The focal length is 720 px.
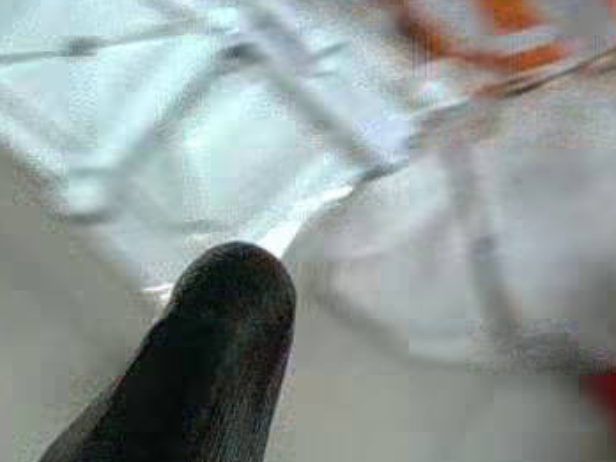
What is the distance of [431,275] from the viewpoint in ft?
2.22

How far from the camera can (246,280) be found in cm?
9.3

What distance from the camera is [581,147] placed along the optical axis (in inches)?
27.34

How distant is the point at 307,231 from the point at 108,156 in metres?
0.20

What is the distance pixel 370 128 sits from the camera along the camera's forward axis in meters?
0.70

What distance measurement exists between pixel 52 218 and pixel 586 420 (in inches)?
22.24

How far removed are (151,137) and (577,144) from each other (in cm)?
42.5

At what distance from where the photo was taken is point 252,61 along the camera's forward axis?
75.7 cm

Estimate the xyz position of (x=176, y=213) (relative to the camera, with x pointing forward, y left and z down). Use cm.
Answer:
(72.2, 12.6, -1.7)

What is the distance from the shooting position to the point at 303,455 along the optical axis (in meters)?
0.67

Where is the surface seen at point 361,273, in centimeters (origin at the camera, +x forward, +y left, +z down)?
(68.6, -5.2, 4.1)

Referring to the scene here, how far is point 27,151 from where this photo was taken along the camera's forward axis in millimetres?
737

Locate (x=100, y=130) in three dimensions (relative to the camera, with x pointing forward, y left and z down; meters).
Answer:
(0.724, 0.198, -0.097)

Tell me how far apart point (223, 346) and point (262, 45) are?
0.69 m

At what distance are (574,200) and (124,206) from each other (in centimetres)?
44.1

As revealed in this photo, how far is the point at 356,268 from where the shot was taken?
0.69m

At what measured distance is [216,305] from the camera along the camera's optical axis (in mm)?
85
